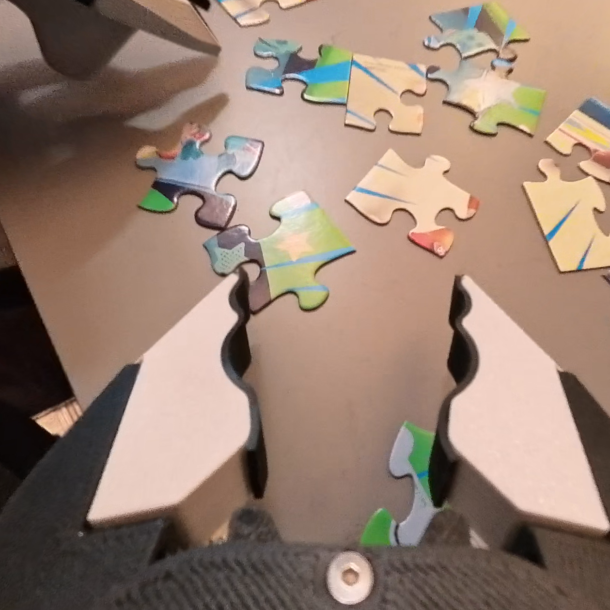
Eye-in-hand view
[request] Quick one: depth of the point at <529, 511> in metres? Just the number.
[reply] 0.057
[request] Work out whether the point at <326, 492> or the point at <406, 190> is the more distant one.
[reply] point at <406, 190>
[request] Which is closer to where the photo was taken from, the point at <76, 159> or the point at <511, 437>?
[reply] point at <511, 437>
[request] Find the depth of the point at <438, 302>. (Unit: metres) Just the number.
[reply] 0.179
